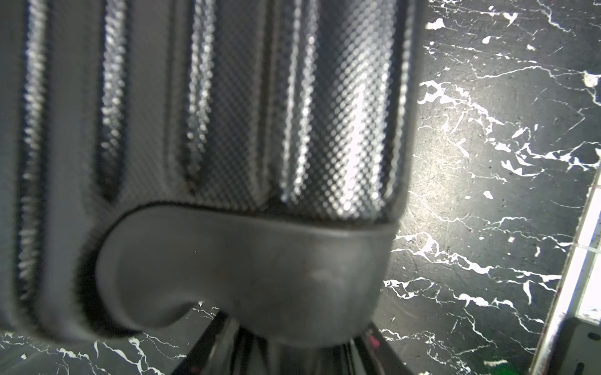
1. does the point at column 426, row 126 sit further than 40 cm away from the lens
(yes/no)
No
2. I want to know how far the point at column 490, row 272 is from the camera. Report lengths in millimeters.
227
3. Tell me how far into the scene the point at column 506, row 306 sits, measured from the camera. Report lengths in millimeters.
225
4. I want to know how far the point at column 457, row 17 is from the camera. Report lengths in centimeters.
22.8
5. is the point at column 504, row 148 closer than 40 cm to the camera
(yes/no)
Yes
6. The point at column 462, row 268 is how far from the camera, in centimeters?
23.1
